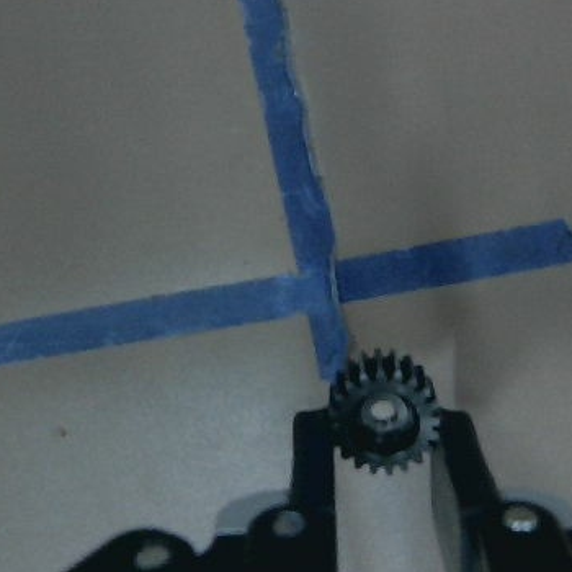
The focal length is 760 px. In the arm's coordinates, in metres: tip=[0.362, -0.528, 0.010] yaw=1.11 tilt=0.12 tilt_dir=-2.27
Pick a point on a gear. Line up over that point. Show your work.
Gear: at (384, 415)
Going straight down, the gripper lands at: (381, 459)
Gap right in the image ≈ 0.001 m
Gap up in the image ≈ 0.012 m
Image right, in the arm's axes = (cos(yaw), sin(yaw)) = (cos(1.11), sin(1.11)) = (0.445, 0.896)
Image up, in the arm's axes = (-sin(yaw), cos(yaw)) = (-0.896, 0.445)
Move = gap right × image right + gap up × image up = 0.001 × (0.445, 0.896) + 0.012 × (-0.896, 0.445) = (-0.010, 0.006) m
Target = tip + move = (0.362, -0.528) + (-0.010, 0.006) = (0.352, -0.522) m
Distance to move = √((-0.010)² + 0.006²) = 0.012 m
Lined up already (within 0.02 m)? 0.012 < 0.02, so yes
